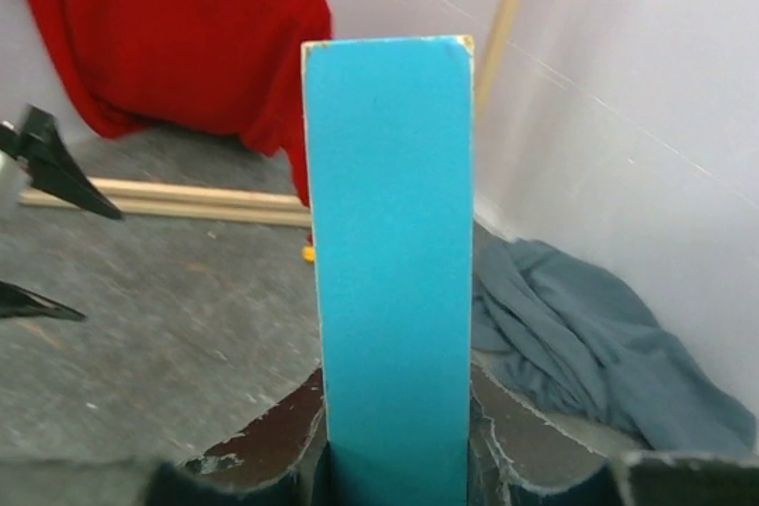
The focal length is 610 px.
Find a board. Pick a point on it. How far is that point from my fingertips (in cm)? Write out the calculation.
Where the fingertips would meet: pixel (401, 349), depth ~ 15.0 cm
Board: pixel (387, 87), depth ~ 6.5 cm
Forward = object depth - fingertip depth = 6.5 - 15.0 = -8.5 cm
Right of the fingertips ~ -0.1 cm
Down from the fingertips ~ -3.8 cm
Distance = sqrt(forward**2 + right**2 + down**2) = sqrt((-8.5)**2 + (-0.1)**2 + (-3.8)**2) = 9.3 cm
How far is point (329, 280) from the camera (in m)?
0.072
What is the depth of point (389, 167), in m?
0.067
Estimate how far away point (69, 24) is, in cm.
70.2
